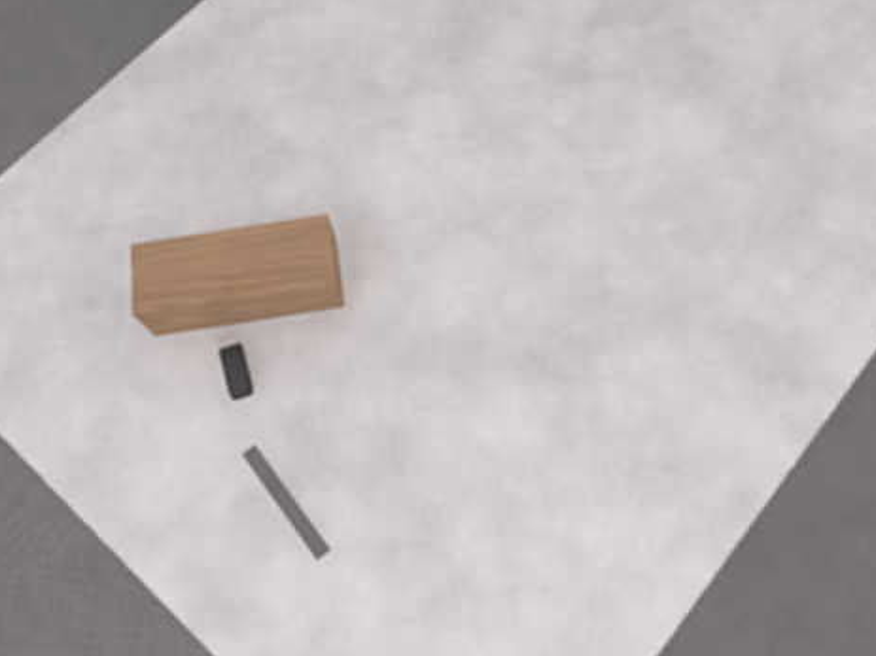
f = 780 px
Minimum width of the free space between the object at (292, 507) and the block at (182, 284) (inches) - 3.7 inches
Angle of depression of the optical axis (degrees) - 69 degrees
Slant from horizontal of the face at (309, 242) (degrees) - 0 degrees
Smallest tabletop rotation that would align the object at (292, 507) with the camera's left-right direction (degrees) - 51 degrees
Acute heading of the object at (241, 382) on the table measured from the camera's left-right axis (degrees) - 72 degrees
